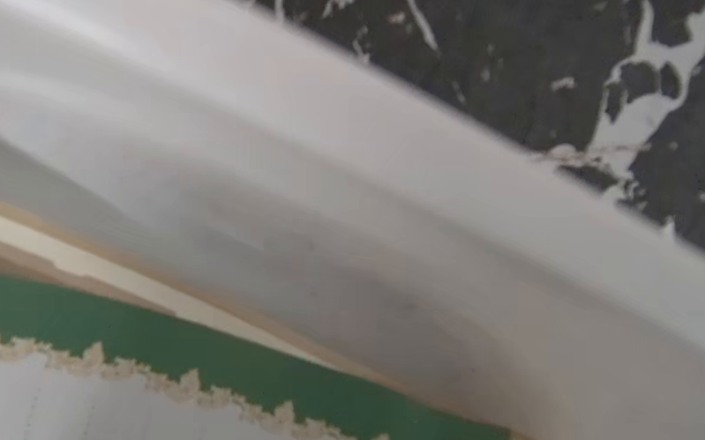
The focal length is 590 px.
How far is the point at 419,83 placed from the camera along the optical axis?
4.29 inches

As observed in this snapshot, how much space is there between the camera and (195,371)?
0.085m

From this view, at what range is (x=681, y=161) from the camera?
12.9 cm

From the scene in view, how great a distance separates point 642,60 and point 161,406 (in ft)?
0.343

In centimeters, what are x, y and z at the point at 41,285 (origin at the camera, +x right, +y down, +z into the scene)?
(-4.4, 0.9, 7.7)

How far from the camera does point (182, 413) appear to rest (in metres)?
0.085

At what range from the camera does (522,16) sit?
114 mm

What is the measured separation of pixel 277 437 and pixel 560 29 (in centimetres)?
8.4

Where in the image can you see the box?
(333, 148)

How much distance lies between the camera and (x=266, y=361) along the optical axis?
0.089 m

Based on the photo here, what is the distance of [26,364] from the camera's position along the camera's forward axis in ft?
0.254

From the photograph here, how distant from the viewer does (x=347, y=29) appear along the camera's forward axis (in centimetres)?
10.4

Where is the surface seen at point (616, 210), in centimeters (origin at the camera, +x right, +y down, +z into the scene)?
(4.9, -0.1, 12.6)
